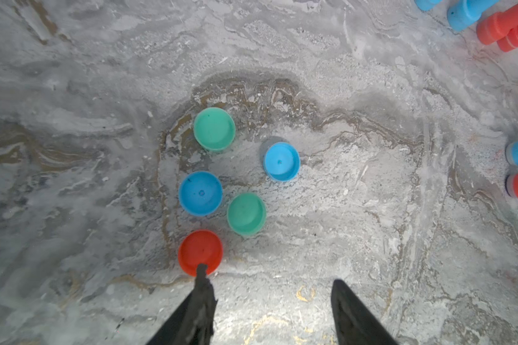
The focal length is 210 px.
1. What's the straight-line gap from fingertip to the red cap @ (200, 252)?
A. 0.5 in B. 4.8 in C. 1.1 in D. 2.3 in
D
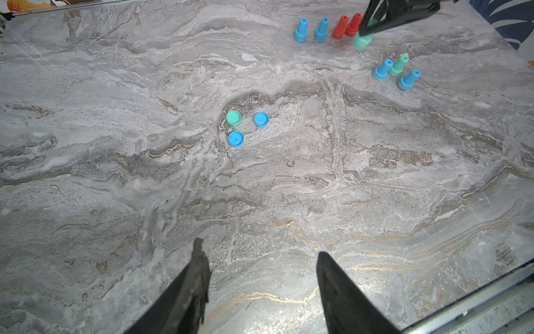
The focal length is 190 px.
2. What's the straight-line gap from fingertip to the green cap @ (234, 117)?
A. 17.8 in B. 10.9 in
B
